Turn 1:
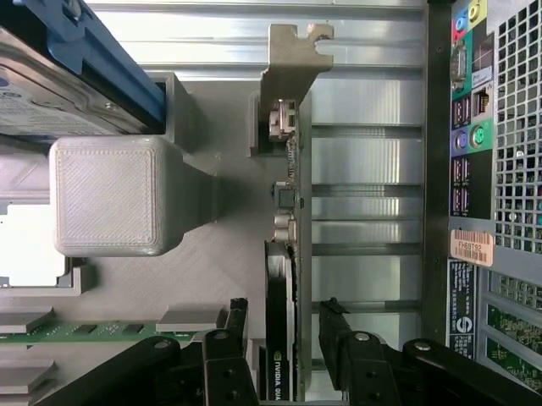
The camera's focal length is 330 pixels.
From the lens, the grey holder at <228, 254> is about 22 cm away.
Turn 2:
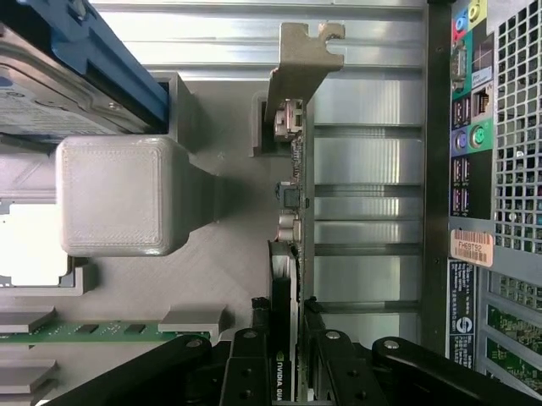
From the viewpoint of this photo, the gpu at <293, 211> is 15 cm away.
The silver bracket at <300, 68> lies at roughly 11 cm from the camera.
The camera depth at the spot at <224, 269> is 22 cm.
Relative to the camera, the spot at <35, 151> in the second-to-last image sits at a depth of 21 cm.
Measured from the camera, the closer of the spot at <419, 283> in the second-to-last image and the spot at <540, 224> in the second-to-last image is the spot at <540, 224> in the second-to-last image.
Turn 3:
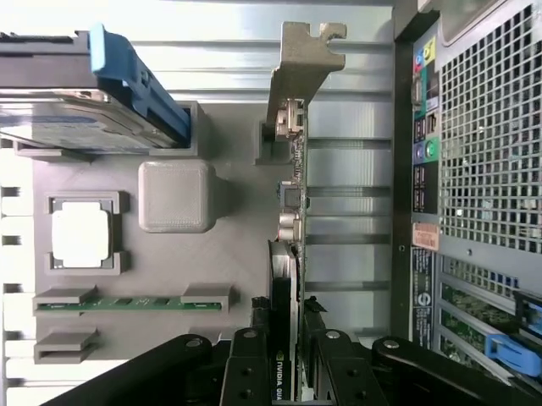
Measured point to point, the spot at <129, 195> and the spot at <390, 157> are 21 cm apart.
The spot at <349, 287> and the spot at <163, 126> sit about 20 cm from each other.
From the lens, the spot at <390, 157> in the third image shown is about 27 cm away.
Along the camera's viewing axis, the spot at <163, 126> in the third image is 18 cm out.
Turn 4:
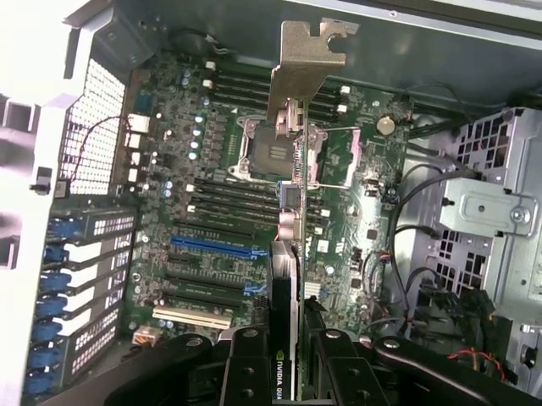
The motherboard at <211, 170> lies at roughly 37 cm from the camera.
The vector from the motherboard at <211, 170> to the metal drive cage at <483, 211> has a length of 27 cm.
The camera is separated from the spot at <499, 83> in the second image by 17 cm.
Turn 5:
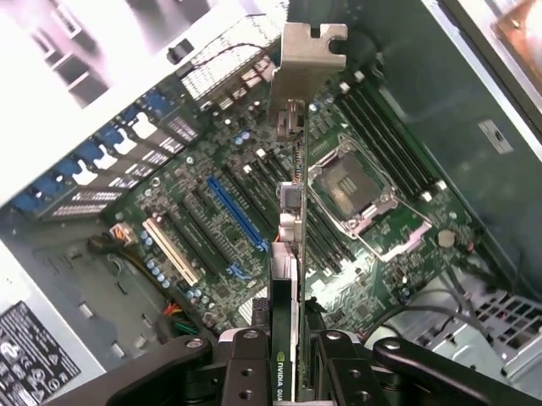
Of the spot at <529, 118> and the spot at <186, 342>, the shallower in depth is the spot at <186, 342>.
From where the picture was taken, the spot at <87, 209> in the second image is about 8 cm away.
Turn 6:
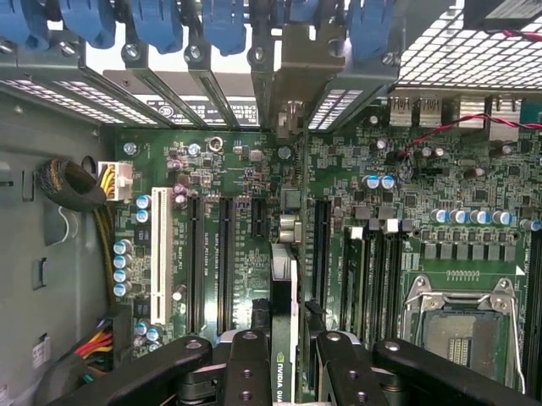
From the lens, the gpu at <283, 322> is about 13 cm away.
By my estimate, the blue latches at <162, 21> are 9 cm from the camera.
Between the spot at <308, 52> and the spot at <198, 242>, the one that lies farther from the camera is the spot at <198, 242>.
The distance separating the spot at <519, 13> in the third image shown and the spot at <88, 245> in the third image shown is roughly 30 cm.
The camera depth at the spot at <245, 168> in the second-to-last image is 35 cm.
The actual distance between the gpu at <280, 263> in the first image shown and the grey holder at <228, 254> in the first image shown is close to 8 cm.
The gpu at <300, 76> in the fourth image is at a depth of 12 cm.
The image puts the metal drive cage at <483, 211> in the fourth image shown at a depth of 30 cm.
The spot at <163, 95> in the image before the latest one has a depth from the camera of 25 cm.
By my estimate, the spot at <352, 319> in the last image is 22 cm from the camera.
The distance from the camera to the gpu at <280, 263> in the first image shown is 14 cm.
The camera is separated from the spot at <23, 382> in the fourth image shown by 23 cm.
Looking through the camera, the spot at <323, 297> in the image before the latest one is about 37 cm away.
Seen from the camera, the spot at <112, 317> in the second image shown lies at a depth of 22 cm.
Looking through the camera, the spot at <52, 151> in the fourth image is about 22 cm away.
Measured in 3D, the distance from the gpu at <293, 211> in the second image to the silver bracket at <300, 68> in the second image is 6 cm.
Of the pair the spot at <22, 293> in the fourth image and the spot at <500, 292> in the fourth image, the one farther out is the spot at <500, 292> in the fourth image.
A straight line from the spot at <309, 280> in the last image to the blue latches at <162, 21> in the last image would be 17 cm long.
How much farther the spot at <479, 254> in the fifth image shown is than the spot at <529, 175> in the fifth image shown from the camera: 14 cm.
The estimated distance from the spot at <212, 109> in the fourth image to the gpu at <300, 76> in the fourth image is 27 cm.
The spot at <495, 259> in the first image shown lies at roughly 17 cm from the camera.
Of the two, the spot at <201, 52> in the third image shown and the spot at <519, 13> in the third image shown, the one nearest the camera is the spot at <519, 13> in the third image shown.
